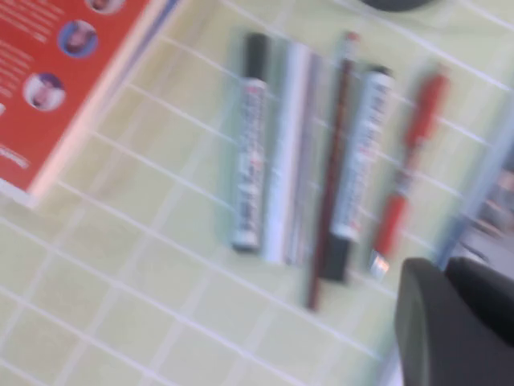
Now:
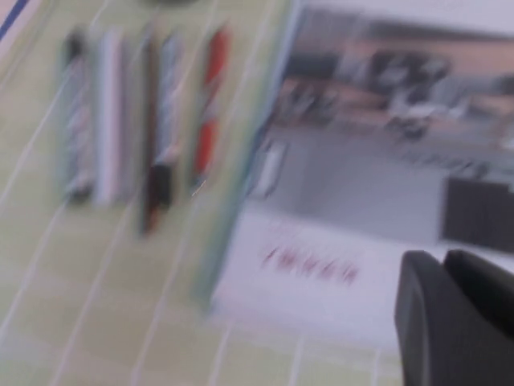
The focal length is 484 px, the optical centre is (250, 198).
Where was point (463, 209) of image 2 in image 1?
out of view
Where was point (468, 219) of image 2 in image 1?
out of view
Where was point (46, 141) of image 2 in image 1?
[212, 164]
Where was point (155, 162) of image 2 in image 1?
[333, 228]
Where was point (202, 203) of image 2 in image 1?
[375, 290]
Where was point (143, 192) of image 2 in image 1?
[313, 262]
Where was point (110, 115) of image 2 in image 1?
[291, 153]
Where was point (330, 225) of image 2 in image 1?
hidden
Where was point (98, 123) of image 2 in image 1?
[276, 161]
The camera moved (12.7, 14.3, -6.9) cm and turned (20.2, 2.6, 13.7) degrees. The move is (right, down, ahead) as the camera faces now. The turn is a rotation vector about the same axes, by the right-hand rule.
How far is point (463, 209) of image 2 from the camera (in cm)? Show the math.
In image 1: out of view, so can't triangulate
Depth by eye ≈ 33.0 cm
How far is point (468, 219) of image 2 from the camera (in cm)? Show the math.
In image 1: out of view, so can't triangulate
Depth by eye ≈ 32.6 cm
